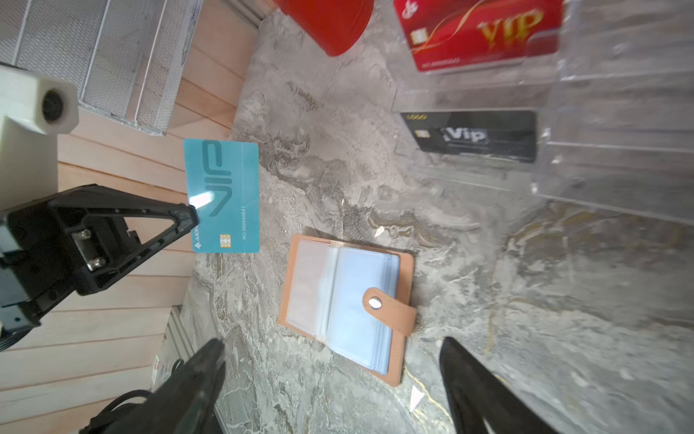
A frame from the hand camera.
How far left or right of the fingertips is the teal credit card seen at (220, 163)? 86 millimetres left
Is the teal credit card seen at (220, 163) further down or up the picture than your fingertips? up
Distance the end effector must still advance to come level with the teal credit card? approx. 116 millimetres
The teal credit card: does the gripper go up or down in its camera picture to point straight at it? up
